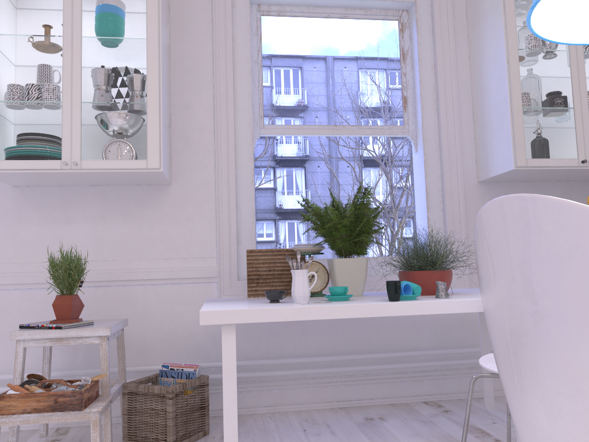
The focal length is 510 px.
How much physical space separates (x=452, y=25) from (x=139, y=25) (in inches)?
72.8

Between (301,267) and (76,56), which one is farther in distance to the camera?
(76,56)

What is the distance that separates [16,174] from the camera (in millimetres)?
2397

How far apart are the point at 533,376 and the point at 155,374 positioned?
2.12m

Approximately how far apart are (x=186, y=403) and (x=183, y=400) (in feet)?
0.10

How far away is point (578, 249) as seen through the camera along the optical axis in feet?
1.84

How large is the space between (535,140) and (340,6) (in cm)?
142

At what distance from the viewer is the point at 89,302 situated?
8.84 feet

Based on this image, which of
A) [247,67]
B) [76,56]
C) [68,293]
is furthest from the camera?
[247,67]

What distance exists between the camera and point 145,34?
2.47m

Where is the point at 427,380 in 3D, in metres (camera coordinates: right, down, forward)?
(0.75, 0.90, 2.89)

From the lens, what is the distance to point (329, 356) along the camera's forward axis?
2.78 meters

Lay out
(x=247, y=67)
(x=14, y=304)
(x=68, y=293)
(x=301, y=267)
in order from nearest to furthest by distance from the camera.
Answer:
(x=301, y=267) → (x=68, y=293) → (x=14, y=304) → (x=247, y=67)

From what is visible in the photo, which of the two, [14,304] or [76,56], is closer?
[76,56]

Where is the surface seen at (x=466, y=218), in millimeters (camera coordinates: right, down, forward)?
(1022, -12, 3025)

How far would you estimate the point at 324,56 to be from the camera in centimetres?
316

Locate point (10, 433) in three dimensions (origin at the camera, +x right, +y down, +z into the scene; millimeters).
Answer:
(-1144, 854, 2055)

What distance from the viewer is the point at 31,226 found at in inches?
106

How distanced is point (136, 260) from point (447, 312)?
1.65m

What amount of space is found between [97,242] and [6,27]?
1116 millimetres

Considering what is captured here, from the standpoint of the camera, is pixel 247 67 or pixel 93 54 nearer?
pixel 93 54

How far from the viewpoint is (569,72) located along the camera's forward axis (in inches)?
109

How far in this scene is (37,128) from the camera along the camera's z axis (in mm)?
2360
